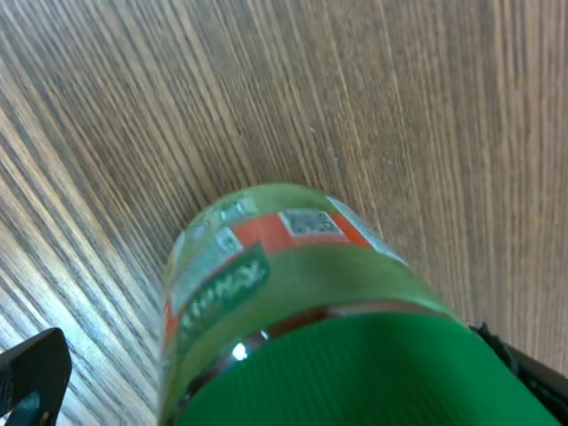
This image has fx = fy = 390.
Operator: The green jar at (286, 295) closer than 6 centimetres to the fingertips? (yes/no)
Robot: yes
